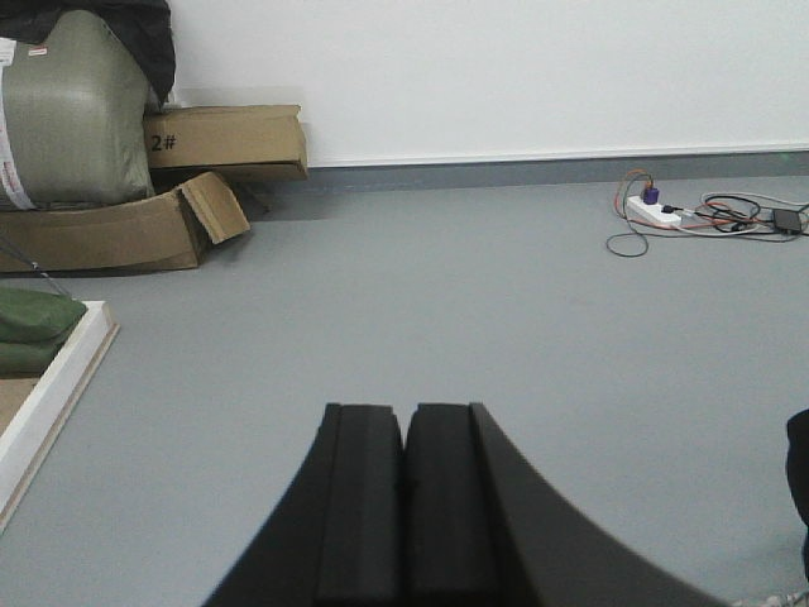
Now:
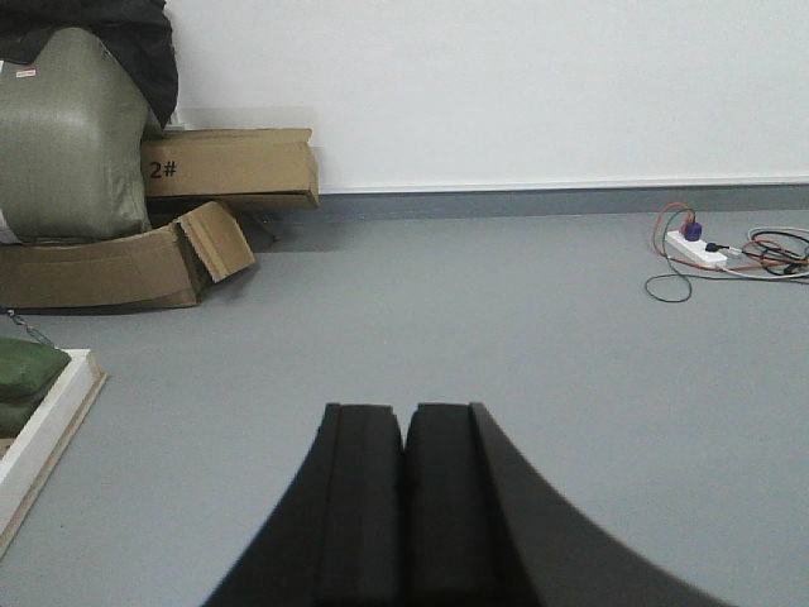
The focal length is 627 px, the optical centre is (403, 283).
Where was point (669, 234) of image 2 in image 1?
[629, 199]
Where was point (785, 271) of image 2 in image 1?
[732, 228]
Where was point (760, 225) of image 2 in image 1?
[712, 190]
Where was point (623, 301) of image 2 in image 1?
[587, 257]
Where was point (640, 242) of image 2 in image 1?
[604, 207]
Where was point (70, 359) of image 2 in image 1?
[87, 309]
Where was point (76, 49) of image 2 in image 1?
[83, 30]
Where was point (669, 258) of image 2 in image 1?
[629, 220]
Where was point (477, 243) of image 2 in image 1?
[455, 210]
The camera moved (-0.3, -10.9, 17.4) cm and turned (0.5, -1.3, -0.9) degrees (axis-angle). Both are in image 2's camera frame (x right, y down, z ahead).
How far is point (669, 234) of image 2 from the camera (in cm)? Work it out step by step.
Match in image 1: (629, 199)
Lens distortion: small
With the camera's turn undone = (629, 199) rotated by (-0.5, 1.3, 0.9) degrees = (646, 208)
Parallax in y = 208 - 234 = -26 px
Pixels from centre = 208 - 283 = -75 px
Depth = (focal length * move down - pixels from centre * move ahead) / parallax = (627 * (-10.9) - (-75) * 17.4) / (-26) = (-6834.3 - (-1305)) / (-26) = -5529.3 / (-26) = 212.7 cm
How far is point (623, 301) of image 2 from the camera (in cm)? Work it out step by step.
Match in image 1: (587, 257)
Lens distortion: small
With the camera's turn undone = (587, 257) rotated by (-0.5, 1.3, 0.9) degrees = (603, 265)
Parallax in y = 265 - 301 = -36 px
Pixels from centre = 265 - 283 = -18 px
Depth = (focal length * move down - pixels from centre * move ahead) / parallax = (627 * (-10.9) - (-18) * 17.4) / (-36) = (-6834.3 - (-313.2)) / (-36) = -6521.1 / (-36) = 181.1 cm
